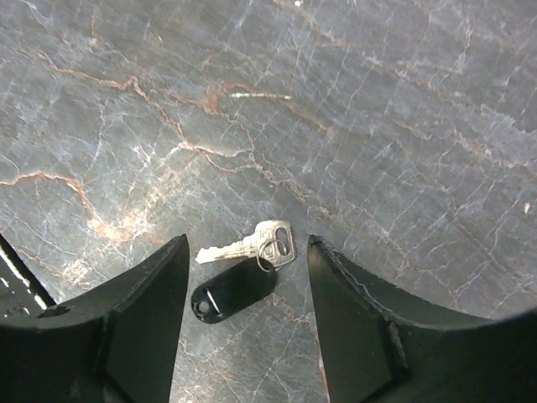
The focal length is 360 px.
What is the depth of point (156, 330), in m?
0.096
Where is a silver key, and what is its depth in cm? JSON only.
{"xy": [259, 243], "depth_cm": 19.4}
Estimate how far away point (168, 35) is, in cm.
20.6
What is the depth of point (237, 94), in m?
0.202
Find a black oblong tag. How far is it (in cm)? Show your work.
Position in the image: (242, 285)
Opposite edges: (194, 312), (273, 268)
Size in the image = sqrt((273 - 194)^2 + (312 - 268)^2) = 90 px
Actual size: about 4.8 cm
Distance = focal length * actual size / size in the image = 360 * 4.8 / 90 = 19.2 cm
